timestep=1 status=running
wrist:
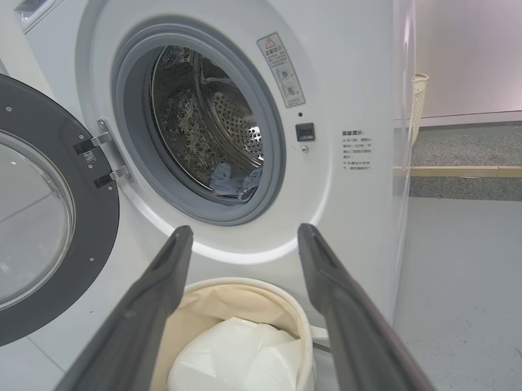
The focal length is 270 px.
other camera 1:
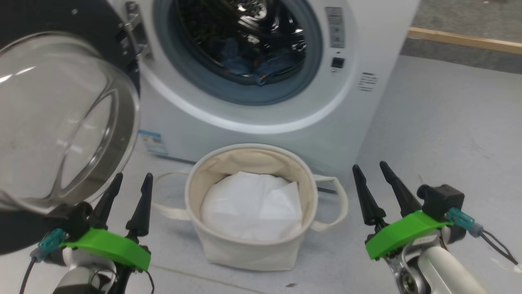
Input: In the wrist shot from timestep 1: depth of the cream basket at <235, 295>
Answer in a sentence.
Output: The cream basket at <235, 295> sits about 0.532 m away.
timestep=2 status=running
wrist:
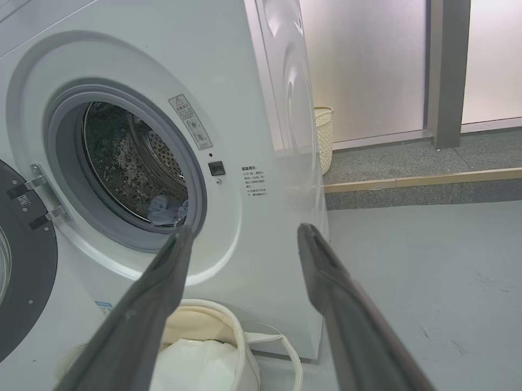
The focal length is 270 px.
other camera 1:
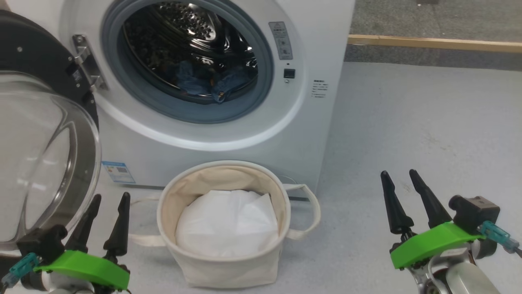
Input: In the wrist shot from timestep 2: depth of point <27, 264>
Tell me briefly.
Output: 0.509 m from the camera.
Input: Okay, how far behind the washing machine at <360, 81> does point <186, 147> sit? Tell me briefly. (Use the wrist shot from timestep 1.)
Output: 0.347 m, approximately.
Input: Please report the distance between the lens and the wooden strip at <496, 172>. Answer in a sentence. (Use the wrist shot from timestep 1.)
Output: The wooden strip at <496, 172> sits about 0.839 m away.
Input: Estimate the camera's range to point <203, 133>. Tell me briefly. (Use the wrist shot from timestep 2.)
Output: Depth: 0.390 m.
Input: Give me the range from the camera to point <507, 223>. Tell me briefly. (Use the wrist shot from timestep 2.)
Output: Depth: 0.868 m.
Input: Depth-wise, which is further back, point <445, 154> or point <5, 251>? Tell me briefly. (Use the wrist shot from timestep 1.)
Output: Probably point <445, 154>.
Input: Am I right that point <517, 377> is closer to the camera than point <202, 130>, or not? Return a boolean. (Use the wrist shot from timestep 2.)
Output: false
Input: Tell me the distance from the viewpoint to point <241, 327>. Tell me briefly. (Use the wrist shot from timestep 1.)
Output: Roughly 0.549 m from the viewpoint.
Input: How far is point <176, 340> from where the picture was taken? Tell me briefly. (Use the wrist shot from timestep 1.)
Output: About 0.527 m.
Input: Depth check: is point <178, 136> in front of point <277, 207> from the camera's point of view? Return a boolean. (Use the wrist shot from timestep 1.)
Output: false
